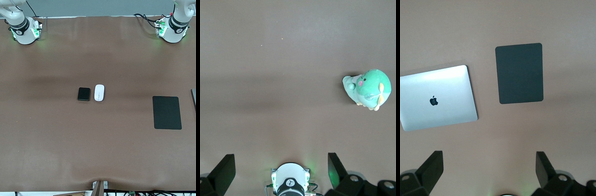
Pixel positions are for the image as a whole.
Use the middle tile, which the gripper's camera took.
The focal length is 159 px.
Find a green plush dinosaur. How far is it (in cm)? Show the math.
Pixel: (369, 88)
Opposite edges: (364, 73), (373, 109)
Apparent size = sqrt((373 - 364)**2 + (109 - 73)**2) = 37 px
True size ~ 12.3 cm
Distance = focal length * true size / apparent size = 159 * 12.3 / 37 = 52.9 cm
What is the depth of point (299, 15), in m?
0.574
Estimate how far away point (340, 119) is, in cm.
70.2
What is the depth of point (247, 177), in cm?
79.3
